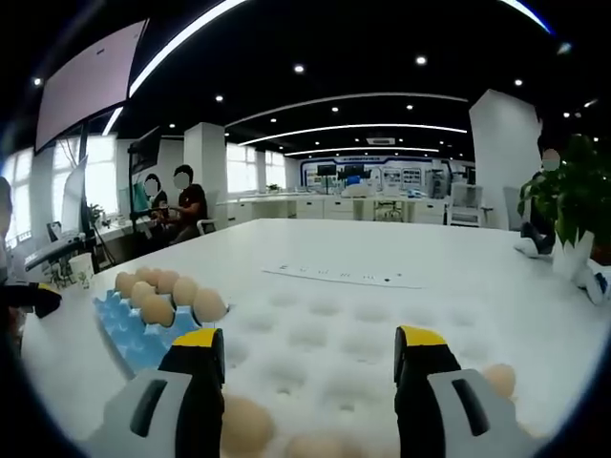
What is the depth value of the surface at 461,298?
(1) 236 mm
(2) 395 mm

1

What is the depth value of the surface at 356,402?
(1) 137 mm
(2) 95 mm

2

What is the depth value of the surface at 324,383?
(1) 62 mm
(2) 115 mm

2

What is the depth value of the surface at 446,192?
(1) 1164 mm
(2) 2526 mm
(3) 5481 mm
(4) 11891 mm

2

